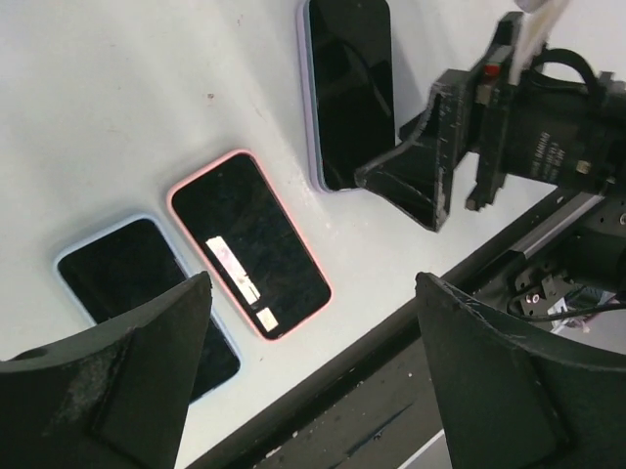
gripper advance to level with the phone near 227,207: 5 inches
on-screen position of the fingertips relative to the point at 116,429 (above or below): above
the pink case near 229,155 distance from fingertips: 6 inches
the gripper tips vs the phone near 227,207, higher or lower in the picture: lower
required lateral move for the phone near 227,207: left
